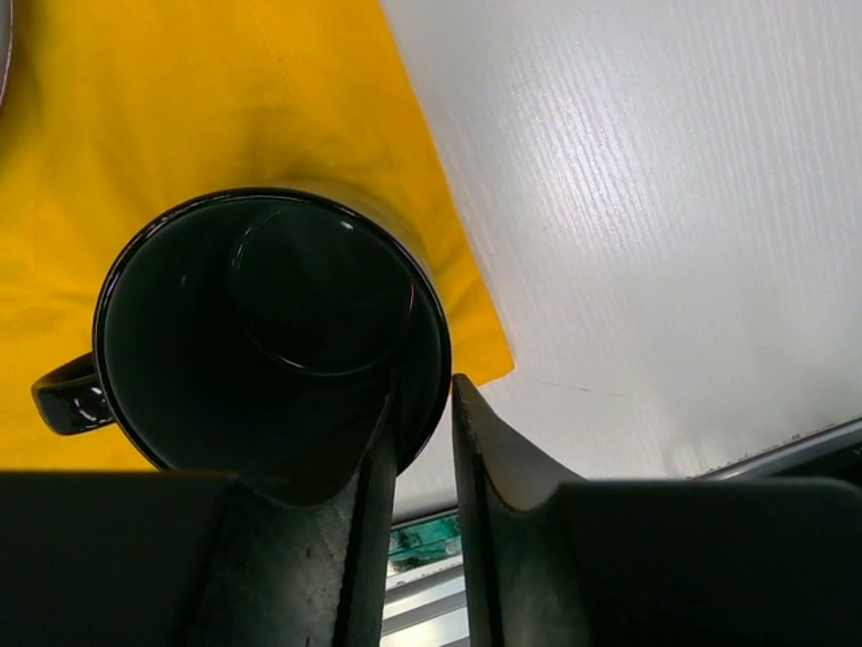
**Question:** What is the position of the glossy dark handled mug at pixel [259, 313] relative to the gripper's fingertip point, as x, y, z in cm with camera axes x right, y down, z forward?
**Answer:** (-6.3, -2.2, 5.1)

